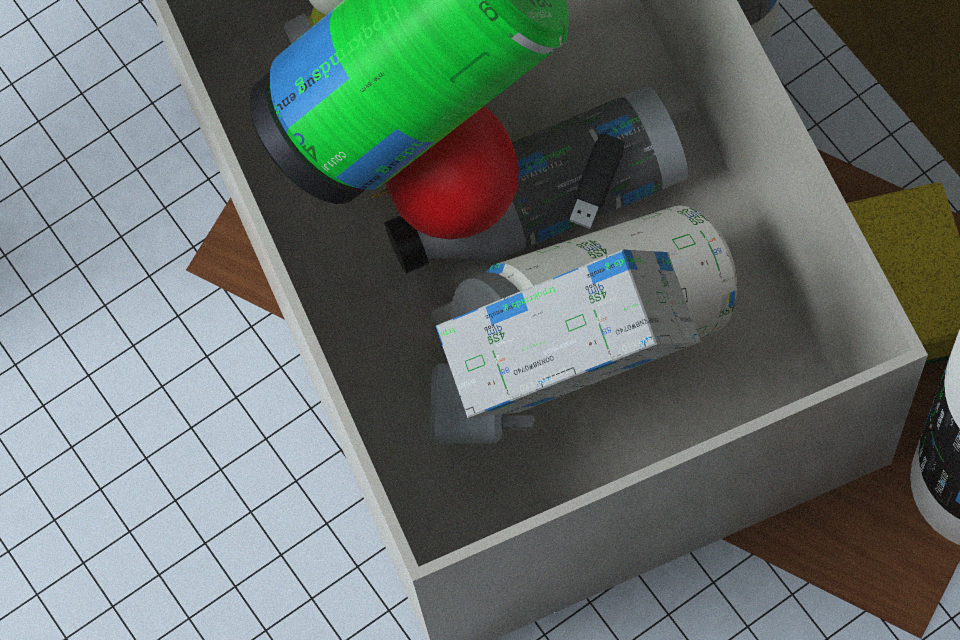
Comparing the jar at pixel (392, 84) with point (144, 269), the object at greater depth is point (144, 269).
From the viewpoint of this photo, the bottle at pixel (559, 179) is 1.35 m away.
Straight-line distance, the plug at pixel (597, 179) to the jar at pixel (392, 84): 0.17 m.
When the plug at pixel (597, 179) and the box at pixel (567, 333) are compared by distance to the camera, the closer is the box.
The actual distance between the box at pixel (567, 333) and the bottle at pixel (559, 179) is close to 0.21 m.
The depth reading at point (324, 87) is 1.22 m.
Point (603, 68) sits 1.43 m from the camera.
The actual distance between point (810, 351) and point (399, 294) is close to 0.22 m.
